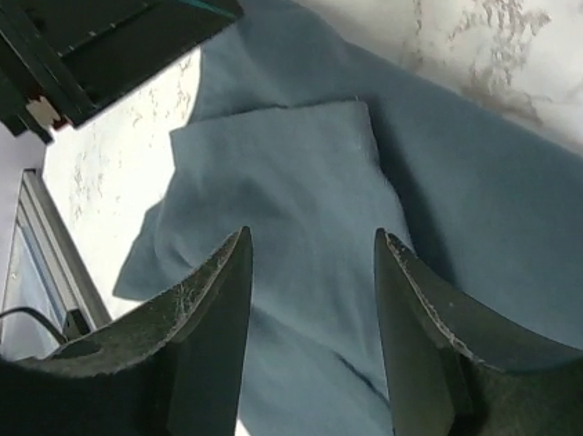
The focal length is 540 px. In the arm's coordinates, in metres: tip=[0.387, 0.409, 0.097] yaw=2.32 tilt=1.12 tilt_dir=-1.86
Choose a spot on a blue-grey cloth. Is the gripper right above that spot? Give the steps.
Blue-grey cloth: pixel (314, 144)
Going straight down, the gripper lands at: (436, 229)
Gap right in the picture ≈ -0.055 m
Gap up in the picture ≈ 0.033 m
Picture right, in the arm's axes = (cos(yaw), sin(yaw)) = (cos(2.32), sin(2.32)) = (-0.681, 0.732)
Picture up, in the arm's axes = (-sin(yaw), cos(yaw)) = (-0.732, -0.681)
Move = gap right × picture right + gap up × picture up = -0.055 × (-0.681, 0.732) + 0.033 × (-0.732, -0.681) = (0.013, -0.063) m
Goal = tip + move = (0.387, 0.409) + (0.013, -0.063) = (0.400, 0.346) m
Length of the move = √(0.013² + (-0.063)²) = 0.064 m
Lined up (within 0.02 m)? 0.064 ≥ 0.02, so no
